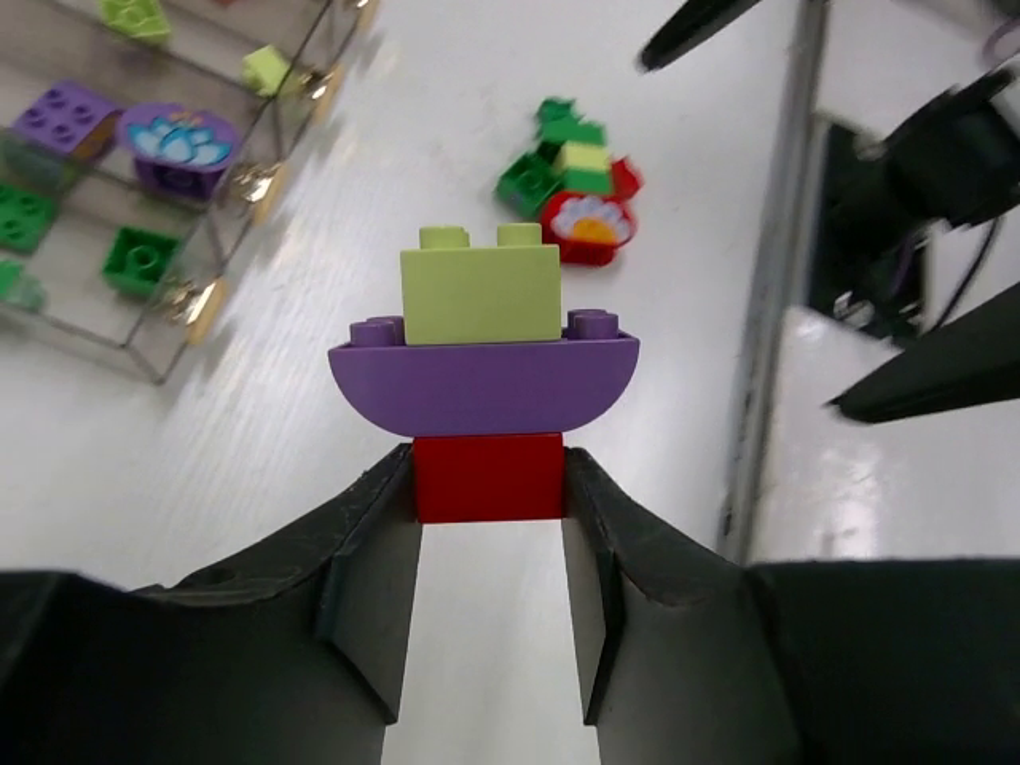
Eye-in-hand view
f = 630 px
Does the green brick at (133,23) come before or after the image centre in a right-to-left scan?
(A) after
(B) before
A
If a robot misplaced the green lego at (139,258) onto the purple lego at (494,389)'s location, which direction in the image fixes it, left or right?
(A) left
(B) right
A
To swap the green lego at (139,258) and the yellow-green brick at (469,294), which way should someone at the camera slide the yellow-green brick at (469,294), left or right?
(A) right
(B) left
B
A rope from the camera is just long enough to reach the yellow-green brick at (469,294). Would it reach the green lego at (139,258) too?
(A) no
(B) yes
A
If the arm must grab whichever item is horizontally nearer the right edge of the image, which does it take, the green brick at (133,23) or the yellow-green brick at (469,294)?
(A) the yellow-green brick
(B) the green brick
A
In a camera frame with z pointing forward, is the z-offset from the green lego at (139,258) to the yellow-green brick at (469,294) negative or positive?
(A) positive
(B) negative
B
